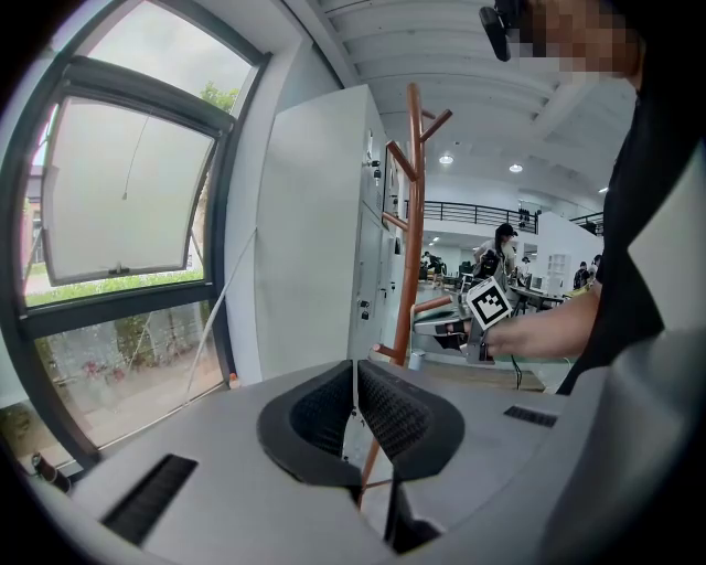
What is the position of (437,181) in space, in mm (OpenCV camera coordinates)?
(3366, -4048, 5821)

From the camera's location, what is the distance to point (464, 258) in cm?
607.4

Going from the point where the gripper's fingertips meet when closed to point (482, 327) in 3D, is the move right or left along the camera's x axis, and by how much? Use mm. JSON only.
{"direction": "right", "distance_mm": 212}

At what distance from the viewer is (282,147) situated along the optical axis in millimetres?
511

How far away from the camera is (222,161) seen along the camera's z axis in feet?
1.939

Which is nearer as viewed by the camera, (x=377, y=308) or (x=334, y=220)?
(x=334, y=220)

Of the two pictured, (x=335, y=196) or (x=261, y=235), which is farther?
(x=261, y=235)

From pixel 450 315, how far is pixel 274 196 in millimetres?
664

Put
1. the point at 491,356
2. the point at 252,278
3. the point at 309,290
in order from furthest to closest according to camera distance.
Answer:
the point at 252,278 > the point at 309,290 > the point at 491,356

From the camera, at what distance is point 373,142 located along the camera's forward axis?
0.494 metres

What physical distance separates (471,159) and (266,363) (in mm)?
7659

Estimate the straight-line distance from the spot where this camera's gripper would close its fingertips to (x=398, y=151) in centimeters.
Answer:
35.3

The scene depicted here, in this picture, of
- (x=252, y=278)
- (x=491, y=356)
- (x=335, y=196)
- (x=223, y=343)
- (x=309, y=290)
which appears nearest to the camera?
(x=491, y=356)

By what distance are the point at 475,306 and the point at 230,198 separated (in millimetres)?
1019

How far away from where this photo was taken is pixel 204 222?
0.635 m

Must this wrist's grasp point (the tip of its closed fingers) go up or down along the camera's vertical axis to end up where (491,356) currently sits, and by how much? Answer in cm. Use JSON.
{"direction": "down", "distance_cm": 9.6}

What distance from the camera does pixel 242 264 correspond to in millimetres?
650

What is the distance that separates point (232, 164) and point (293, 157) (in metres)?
0.448

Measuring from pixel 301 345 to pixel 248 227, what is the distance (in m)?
0.524

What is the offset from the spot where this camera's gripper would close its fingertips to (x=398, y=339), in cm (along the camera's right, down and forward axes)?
(9.4, 8.3, 25.8)

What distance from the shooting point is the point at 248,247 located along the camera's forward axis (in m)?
0.622

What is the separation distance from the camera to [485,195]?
207.13 inches

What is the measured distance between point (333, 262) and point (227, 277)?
0.614 meters

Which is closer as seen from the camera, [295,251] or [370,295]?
[295,251]

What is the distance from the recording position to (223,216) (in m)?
0.666

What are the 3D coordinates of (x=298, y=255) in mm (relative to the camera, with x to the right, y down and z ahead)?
(-185, -82, 526)

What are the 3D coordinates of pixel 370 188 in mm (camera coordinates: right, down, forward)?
(51, -313, 521)
